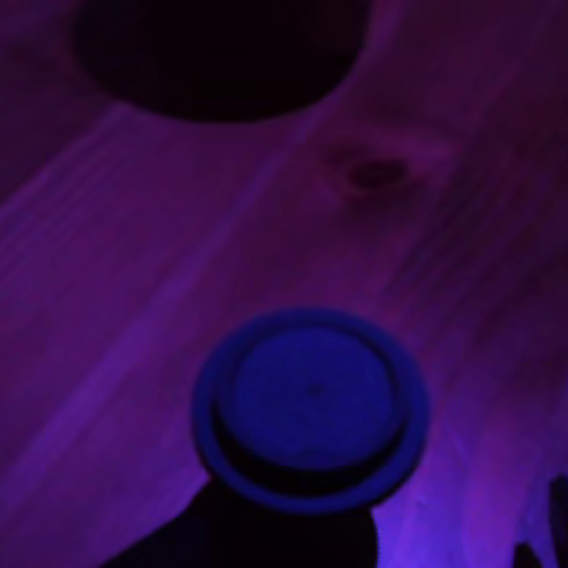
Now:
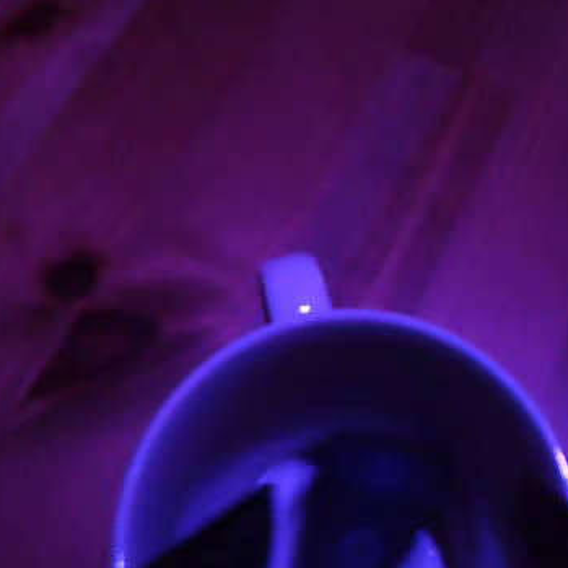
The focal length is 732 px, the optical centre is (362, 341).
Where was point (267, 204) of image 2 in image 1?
out of view
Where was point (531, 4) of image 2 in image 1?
out of view
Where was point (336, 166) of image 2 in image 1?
out of view
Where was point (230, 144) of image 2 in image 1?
out of view
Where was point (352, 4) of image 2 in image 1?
out of view
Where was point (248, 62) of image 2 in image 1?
out of view
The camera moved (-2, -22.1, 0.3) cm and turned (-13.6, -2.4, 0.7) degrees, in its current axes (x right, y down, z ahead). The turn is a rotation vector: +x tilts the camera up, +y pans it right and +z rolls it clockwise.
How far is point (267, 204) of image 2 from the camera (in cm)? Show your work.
Match in image 1: out of view, so can't triangulate
Estimated depth: about 24.2 cm
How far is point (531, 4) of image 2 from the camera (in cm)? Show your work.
Match in image 1: out of view, so can't triangulate
Estimated depth: about 28.1 cm
